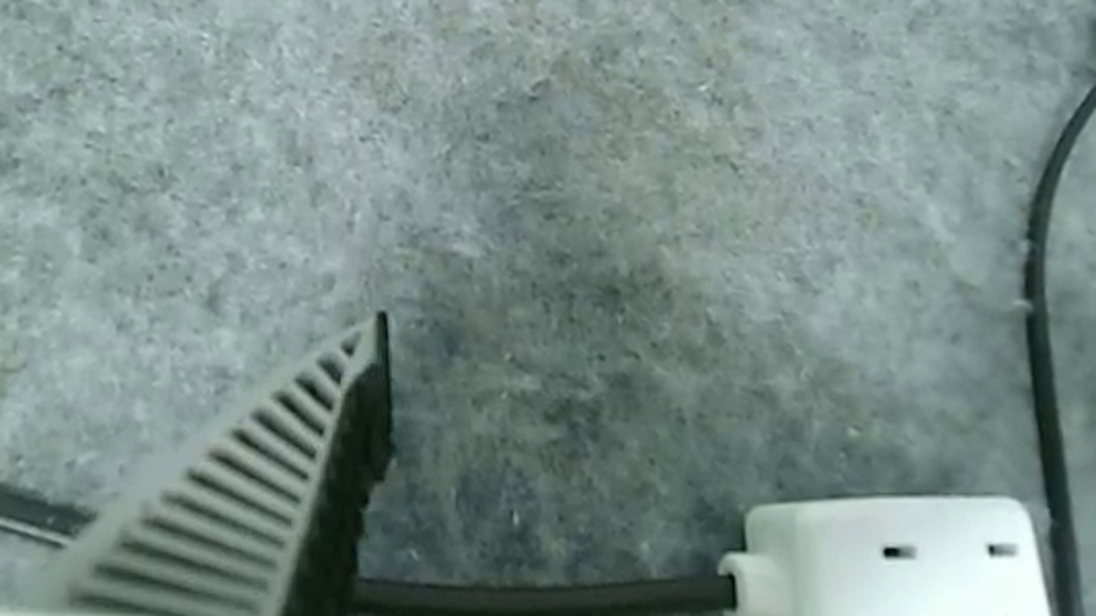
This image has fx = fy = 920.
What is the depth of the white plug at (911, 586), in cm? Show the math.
Actual size ≈ 5.3 cm
Edges: (737, 586), (1043, 586)
Size in pixels = 1043 − 737 = 306 px
Depth = focal length × actual size ÷ size in pixels = 920 × 5.3 ÷ 306 = 15.9 cm
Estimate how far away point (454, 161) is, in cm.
18.1
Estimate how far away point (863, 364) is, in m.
0.188
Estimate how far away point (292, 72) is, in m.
0.179
